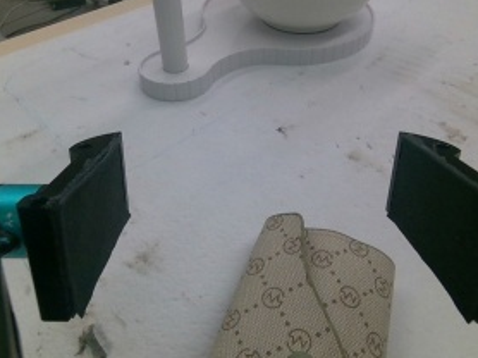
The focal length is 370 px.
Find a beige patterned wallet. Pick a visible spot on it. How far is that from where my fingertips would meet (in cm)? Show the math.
Where the fingertips would meet: pixel (257, 176), depth ~ 11.4 cm
Beige patterned wallet: pixel (308, 295), depth ~ 13.9 cm
Ahead = object depth - fingertip depth = 13.9 - 11.4 = 2.5 cm
Right of the fingertips ~ 2.1 cm
Down from the fingertips ~ 4.6 cm
Distance = sqrt(ahead**2 + right**2 + down**2) = sqrt(2.5**2 + 2.1**2 + 4.6**2) = 5.6 cm
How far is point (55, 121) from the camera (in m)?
0.268
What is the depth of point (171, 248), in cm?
19.0
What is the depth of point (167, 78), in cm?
28.4
